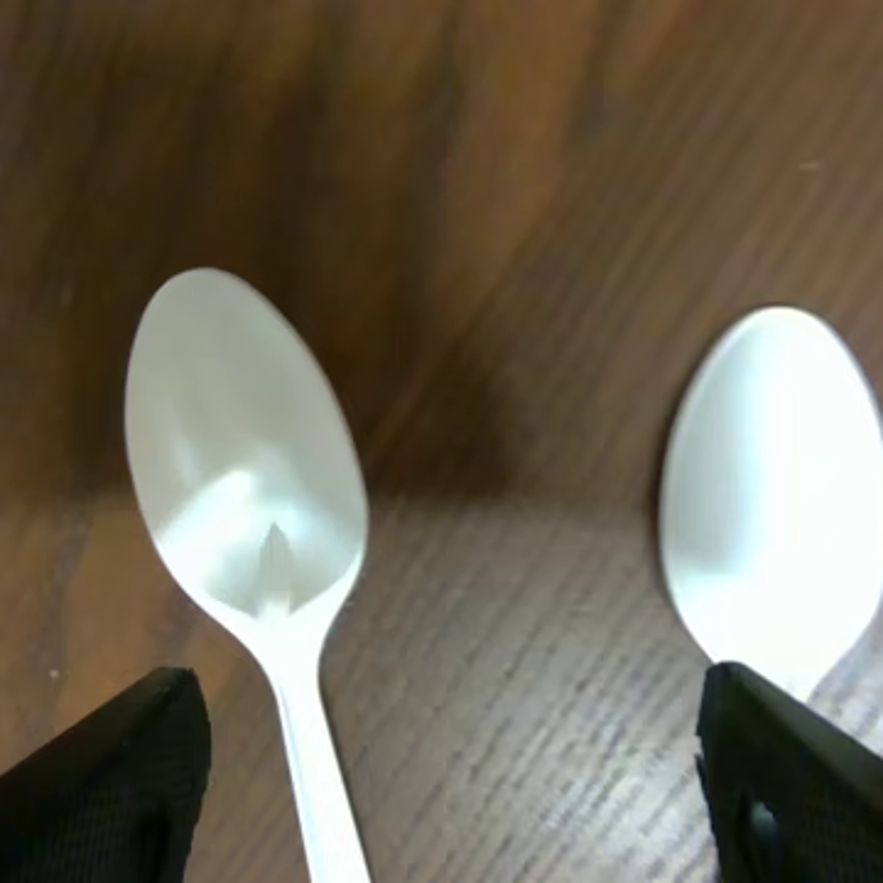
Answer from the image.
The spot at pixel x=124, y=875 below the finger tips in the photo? yes
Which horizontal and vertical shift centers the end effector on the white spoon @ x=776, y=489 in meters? right: 0.057, up: 0.008
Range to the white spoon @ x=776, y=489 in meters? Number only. 0.134
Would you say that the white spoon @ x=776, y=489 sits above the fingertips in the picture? yes
